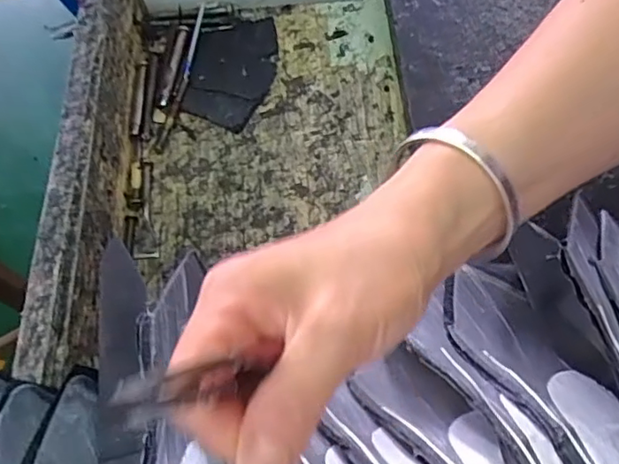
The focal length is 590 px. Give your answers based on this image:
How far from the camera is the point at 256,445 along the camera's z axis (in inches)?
6.60

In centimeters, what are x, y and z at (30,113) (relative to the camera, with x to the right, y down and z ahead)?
(-75.9, -32.3, 163.2)

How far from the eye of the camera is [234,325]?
181 millimetres

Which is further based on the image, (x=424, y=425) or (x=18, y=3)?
(x=18, y=3)

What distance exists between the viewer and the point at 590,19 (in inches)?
9.91

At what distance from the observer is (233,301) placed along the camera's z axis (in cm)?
18.3

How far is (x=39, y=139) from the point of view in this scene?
158.6 cm

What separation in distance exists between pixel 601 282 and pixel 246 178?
26.8 cm

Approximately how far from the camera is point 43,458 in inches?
10.83

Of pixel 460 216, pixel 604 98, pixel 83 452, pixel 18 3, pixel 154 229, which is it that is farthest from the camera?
pixel 18 3

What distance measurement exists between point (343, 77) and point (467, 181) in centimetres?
31.3

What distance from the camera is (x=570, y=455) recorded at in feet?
0.862

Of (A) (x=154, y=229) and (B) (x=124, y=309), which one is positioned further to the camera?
(A) (x=154, y=229)

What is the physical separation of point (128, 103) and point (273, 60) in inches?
5.09

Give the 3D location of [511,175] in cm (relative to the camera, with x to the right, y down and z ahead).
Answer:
(7.9, -2.2, 22.7)

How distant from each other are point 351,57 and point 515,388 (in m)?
0.322

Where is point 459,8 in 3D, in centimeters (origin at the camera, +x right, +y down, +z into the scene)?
(12.8, -19.1, 49.7)

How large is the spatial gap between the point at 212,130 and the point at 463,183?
1.031ft

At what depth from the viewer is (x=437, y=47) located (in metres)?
0.473

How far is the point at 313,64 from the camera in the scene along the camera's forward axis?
20.33 inches

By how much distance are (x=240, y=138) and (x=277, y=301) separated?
321mm

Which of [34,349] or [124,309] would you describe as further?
[34,349]

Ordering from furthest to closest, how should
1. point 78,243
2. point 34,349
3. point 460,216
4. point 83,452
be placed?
point 78,243 > point 34,349 > point 83,452 > point 460,216
